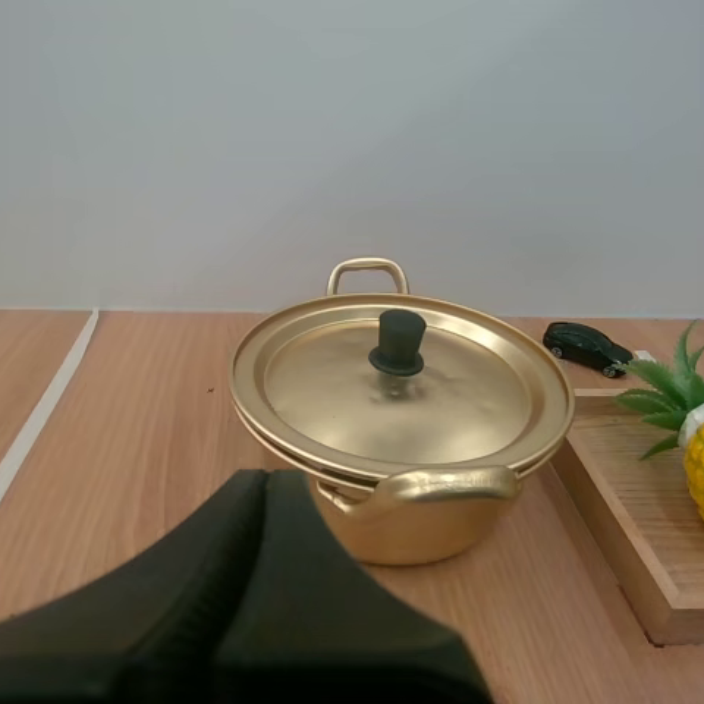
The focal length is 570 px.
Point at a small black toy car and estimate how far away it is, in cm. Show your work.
Pixel: (580, 343)
Opposite edges: (581, 363), (594, 330)
Apparent size = √((594 - 581)² + (363 - 330)²) = 35 px
Real size ≈ 2.7 cm
Depth = focal length · real size / apparent size = 570 · 2.7 / 35 = 44.0 cm
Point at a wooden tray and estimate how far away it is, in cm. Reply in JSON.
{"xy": [691, 587], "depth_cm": 26.1}
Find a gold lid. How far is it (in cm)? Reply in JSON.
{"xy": [489, 399], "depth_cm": 27.2}
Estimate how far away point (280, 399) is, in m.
0.270
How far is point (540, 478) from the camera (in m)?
0.332
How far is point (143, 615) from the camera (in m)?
0.060
